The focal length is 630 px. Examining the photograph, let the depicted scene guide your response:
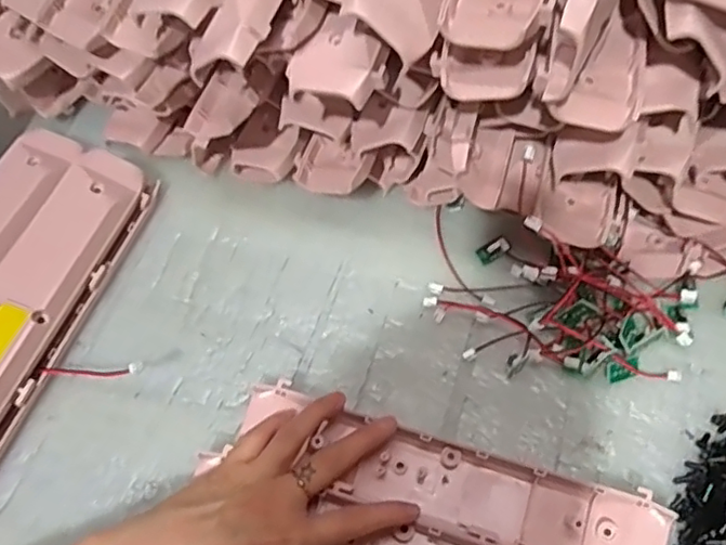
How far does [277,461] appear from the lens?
0.374m

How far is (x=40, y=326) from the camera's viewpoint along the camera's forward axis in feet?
1.428

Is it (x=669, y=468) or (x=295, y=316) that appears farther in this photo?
(x=295, y=316)

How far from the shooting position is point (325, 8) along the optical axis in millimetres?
382

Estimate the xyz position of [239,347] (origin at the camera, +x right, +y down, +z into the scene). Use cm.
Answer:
(-8.9, 5.4, 45.9)

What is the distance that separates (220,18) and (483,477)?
321 millimetres

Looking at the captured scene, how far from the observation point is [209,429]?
1.410 feet

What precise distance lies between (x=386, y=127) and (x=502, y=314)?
6.12 inches

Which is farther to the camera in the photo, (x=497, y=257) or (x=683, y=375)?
(x=497, y=257)

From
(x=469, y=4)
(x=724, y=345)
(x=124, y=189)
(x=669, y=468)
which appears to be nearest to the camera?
(x=469, y=4)

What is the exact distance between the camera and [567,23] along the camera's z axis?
288 millimetres

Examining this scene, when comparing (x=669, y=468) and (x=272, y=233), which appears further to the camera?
(x=272, y=233)

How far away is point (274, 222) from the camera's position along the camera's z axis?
0.513 meters

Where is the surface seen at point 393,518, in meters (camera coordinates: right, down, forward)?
(0.018, 0.145, 0.363)

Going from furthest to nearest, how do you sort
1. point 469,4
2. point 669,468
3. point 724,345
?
point 724,345
point 669,468
point 469,4

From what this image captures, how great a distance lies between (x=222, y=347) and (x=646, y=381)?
0.992 ft

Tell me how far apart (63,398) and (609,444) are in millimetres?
378

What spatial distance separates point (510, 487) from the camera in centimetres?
39.9

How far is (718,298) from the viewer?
0.452m

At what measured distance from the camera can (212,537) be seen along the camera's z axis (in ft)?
1.098

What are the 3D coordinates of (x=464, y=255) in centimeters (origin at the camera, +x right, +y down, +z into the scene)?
(7.9, -1.3, 48.7)

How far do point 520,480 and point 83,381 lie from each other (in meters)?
0.307

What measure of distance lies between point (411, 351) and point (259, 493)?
0.149 m
